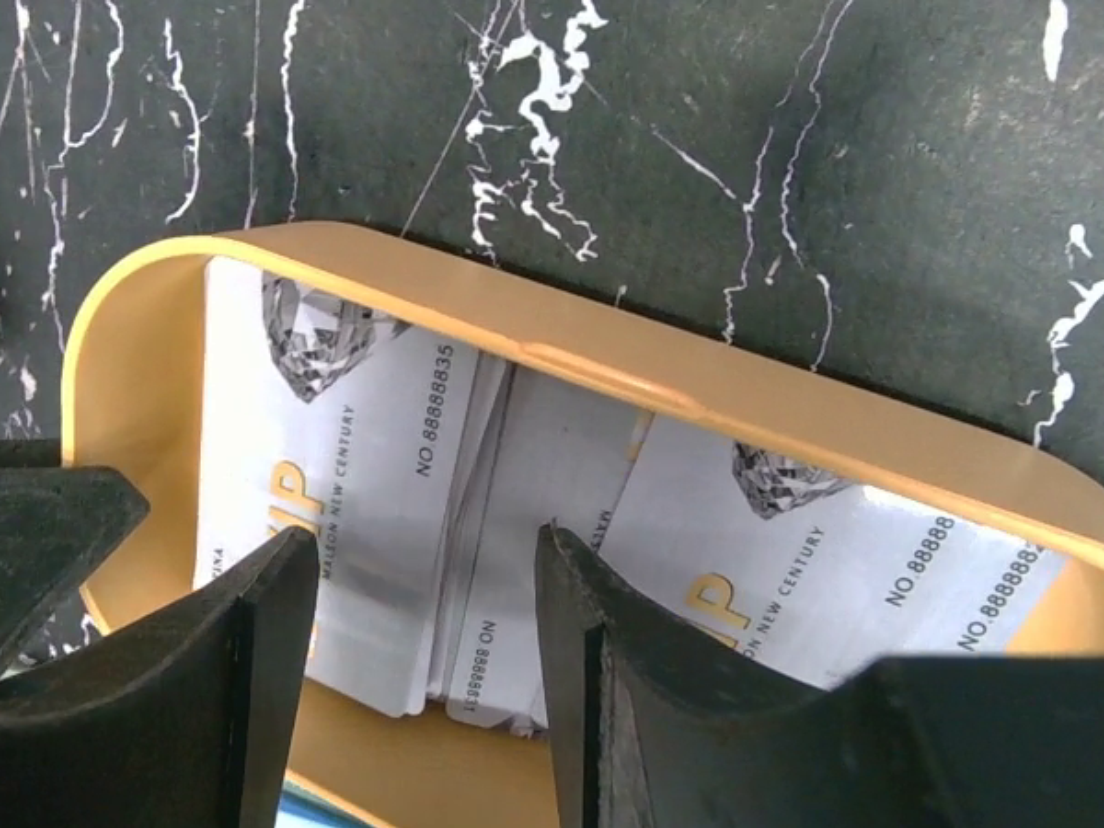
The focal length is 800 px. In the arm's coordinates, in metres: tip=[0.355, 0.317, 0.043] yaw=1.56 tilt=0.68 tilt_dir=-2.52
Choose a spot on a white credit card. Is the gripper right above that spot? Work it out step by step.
White credit card: pixel (333, 385)
Spot straight below the gripper: (421, 544)
Gap right in the image ≈ -0.016 m
Gap up in the image ≈ 0.030 m
Image right, in the arm's axes = (cos(yaw), sin(yaw)) = (cos(1.56), sin(1.56)) = (0.011, 1.000)
Image up, in the arm's axes = (-sin(yaw), cos(yaw)) = (-1.000, 0.011)
Move = gap right × image right + gap up × image up = -0.016 × (0.011, 1.000) + 0.030 × (-1.000, 0.011) = (-0.030, -0.016) m
New position = tip + move = (0.355, 0.317) + (-0.030, -0.016) = (0.325, 0.301) m
Length of the move = √((-0.030)² + (-0.016)²) = 0.034 m
Lined up (within 0.02 m)? 0.034 ≥ 0.02, so no
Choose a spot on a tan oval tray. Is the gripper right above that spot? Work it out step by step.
Tan oval tray: pixel (448, 782)
Spot straight below the gripper: (421, 544)
Gap right in the image ≈ 0.005 m
Gap up in the image ≈ -0.054 m
Image right, in the arm's axes = (cos(yaw), sin(yaw)) = (cos(1.56), sin(1.56)) = (0.011, 1.000)
Image up, in the arm's axes = (-sin(yaw), cos(yaw)) = (-1.000, 0.011)
Move = gap right × image right + gap up × image up = 0.005 × (0.011, 1.000) + (-0.054) × (-1.000, 0.011) = (0.054, 0.004) m
New position = tip + move = (0.355, 0.317) + (0.054, 0.004) = (0.409, 0.321) m
Length of the move = √(0.054² + 0.004²) = 0.054 m
Lined up (within 0.02 m)? 0.054 ≥ 0.02, so no
